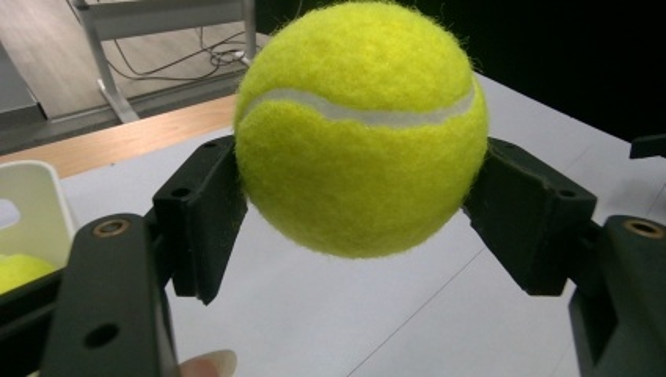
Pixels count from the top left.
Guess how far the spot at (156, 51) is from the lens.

2.038 m

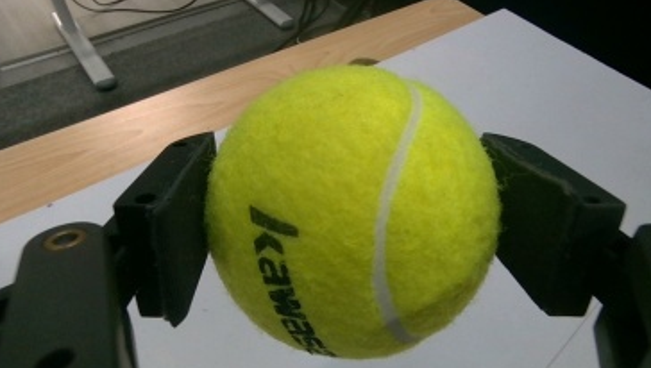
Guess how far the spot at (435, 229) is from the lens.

0.072 m

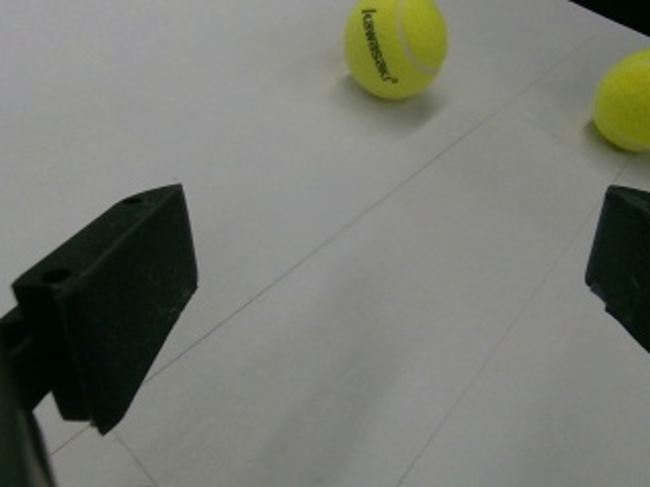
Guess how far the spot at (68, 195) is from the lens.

0.212 m

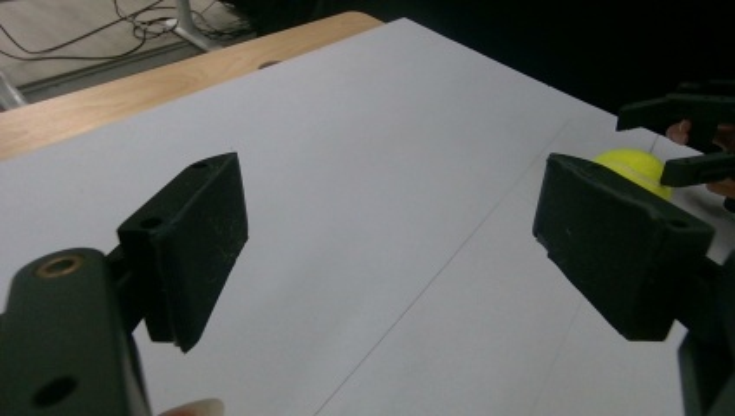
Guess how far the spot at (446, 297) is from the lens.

0.260 m

